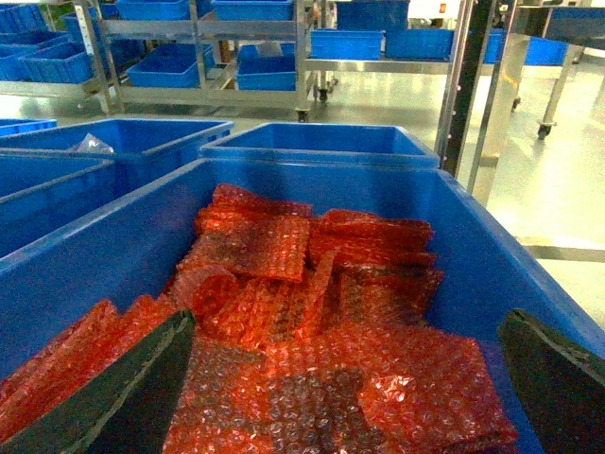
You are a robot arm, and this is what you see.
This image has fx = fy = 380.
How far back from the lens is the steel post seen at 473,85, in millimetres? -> The camera is 705mm from the steel post seen at 473,85.
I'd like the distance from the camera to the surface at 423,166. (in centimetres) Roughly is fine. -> About 53cm from the camera.
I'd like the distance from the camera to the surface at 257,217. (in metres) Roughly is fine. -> The camera is 0.49m from the surface at 257,217.
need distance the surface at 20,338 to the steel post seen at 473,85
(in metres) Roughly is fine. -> Somewhere around 0.76m.
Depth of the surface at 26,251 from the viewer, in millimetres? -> Roughly 253mm from the viewpoint.
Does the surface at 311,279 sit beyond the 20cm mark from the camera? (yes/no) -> Yes
